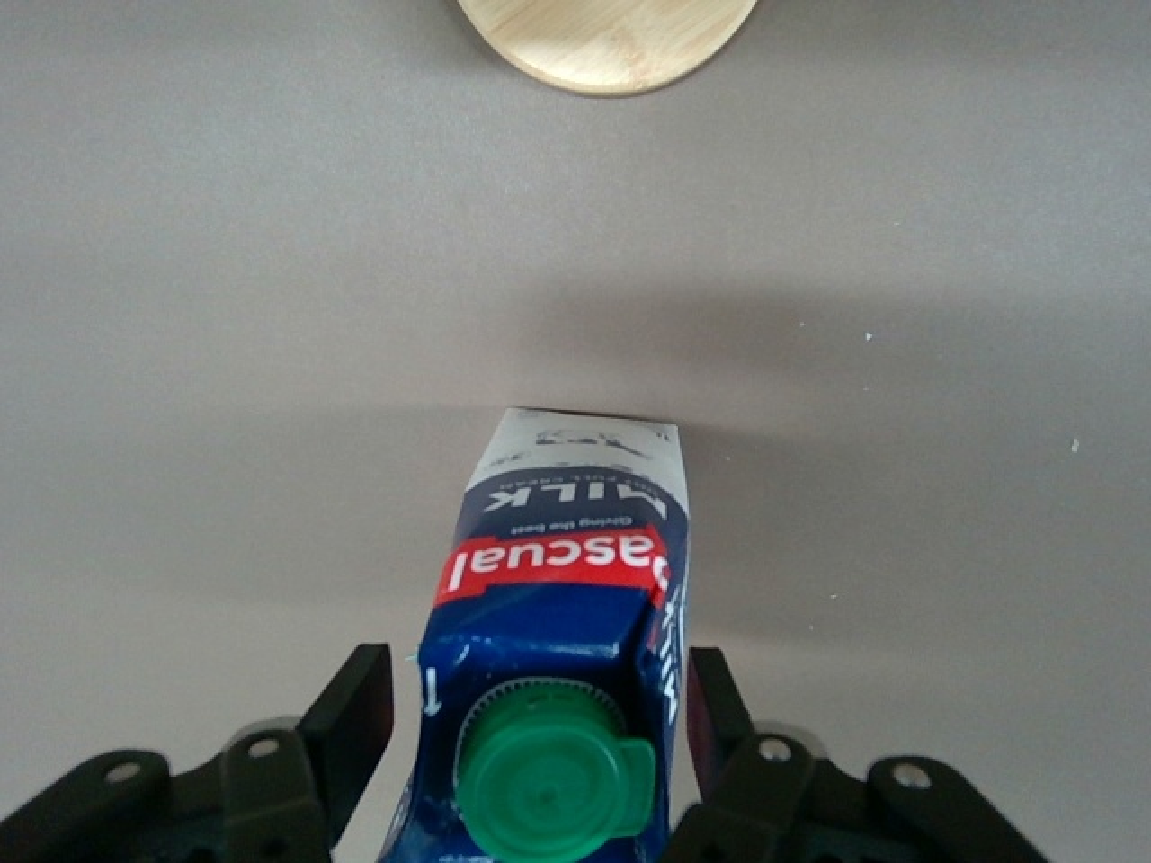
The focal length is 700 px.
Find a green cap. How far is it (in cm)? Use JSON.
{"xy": [553, 786], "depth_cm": 12.2}
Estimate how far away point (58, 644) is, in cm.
35.1
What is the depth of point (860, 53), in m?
0.26
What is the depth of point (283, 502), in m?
0.32
